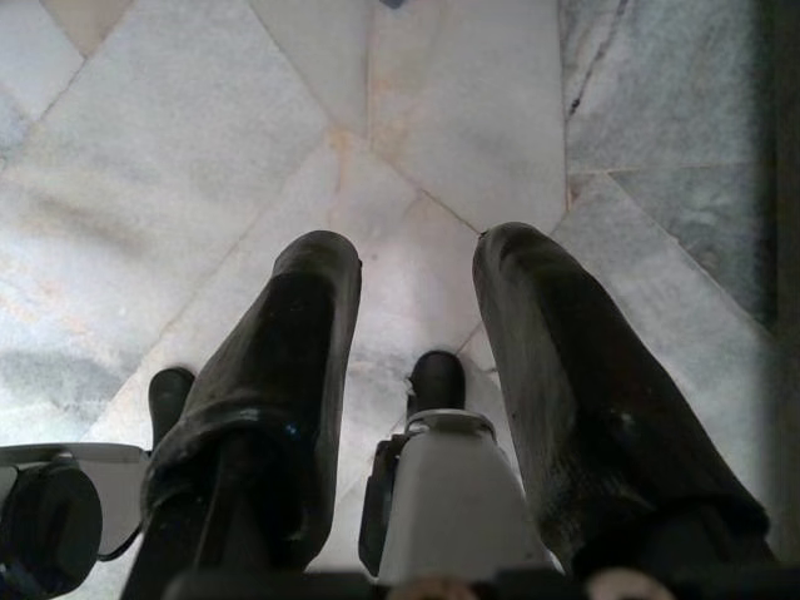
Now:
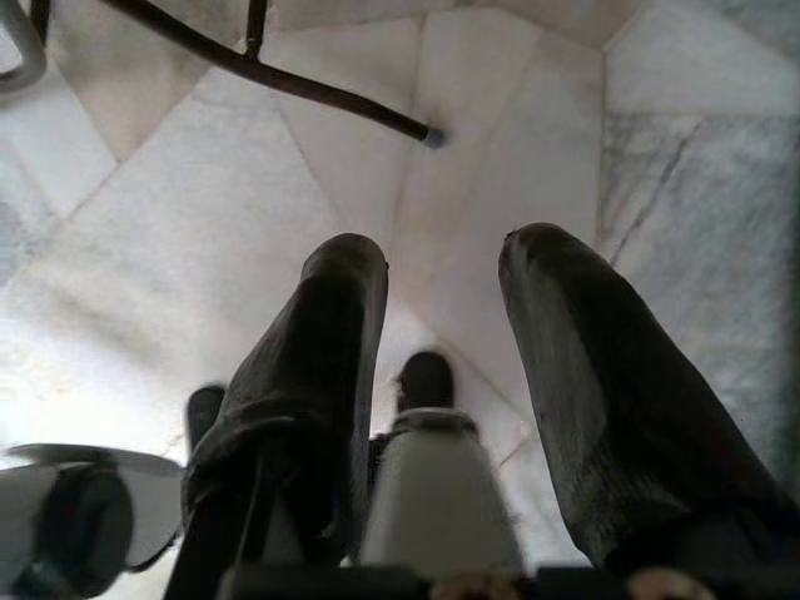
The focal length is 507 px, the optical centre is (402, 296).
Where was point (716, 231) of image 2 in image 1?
[677, 55]
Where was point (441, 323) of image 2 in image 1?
[419, 175]
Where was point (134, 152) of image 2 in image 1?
[99, 46]
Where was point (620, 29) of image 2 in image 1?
out of view
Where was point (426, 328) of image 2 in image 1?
[404, 183]
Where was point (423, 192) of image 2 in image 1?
[388, 50]
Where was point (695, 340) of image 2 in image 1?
[669, 163]
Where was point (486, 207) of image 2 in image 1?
[450, 58]
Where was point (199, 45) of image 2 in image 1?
out of view
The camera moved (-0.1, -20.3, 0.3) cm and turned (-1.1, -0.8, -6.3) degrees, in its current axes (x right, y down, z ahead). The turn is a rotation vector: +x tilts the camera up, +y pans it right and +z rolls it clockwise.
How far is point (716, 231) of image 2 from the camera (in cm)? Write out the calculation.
Match in image 1: (677, 55)
Lens distortion: small
Corrected for the turn = (677, 55) rotated by (1.1, 0.8, 6.3) degrees = (715, 74)
Disparity in y = 74 - 231 = -157 px
Pixels from centre = 74 - 296 = -222 px
Depth = (focal length × move down - pixels from centre × move ahead) / disparity = (507 × (-20.3) - (-222) × 0.3) / (-157) = (-10292.1 - (-66.6)) / (-157) = -10225.5 / (-157) = 65.1 cm
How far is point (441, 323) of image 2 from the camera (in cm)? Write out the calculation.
Match in image 1: (419, 175)
Lens distortion: small
Corrected for the turn = (419, 175) rotated by (1.1, 0.8, 6.3) degrees = (440, 168)
Disparity in y = 168 - 323 = -155 px
Pixels from centre = 168 - 296 = -128 px
Depth = (focal length × move down - pixels from centre × move ahead) / disparity = (507 × (-20.3) - (-128) × 0.3) / (-155) = (-10292.1 - (-38.4)) / (-155) = -10253.7 / (-155) = 66.2 cm
